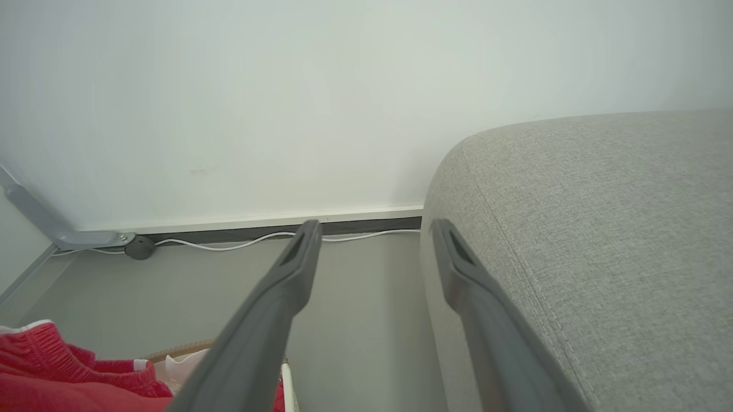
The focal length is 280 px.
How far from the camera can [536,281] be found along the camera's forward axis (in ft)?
0.598

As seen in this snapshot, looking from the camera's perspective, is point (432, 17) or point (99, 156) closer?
point (432, 17)

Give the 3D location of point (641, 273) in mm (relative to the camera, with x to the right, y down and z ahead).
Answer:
(155, 39, 156)

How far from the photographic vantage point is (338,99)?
464 mm

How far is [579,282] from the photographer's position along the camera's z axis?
16.7 centimetres

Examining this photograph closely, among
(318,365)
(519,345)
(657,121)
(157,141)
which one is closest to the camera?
(519,345)

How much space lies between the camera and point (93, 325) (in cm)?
51.4

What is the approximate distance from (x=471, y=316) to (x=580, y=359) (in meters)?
0.121

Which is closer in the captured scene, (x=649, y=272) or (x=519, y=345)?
(x=519, y=345)

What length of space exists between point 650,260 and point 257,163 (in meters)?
0.543

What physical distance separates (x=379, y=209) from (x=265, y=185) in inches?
9.41

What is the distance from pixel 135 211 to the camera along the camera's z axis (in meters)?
0.604

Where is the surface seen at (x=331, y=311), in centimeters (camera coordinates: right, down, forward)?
(-6.4, 19.0, 50.1)

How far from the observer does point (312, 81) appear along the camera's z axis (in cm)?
44.5

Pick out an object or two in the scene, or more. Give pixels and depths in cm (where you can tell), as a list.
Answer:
- sofa (602,229): 18.4 cm
- white cable (222,249)

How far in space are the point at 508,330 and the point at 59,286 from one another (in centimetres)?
90.0

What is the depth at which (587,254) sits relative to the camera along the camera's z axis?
175 mm

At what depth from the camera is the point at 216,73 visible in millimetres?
432
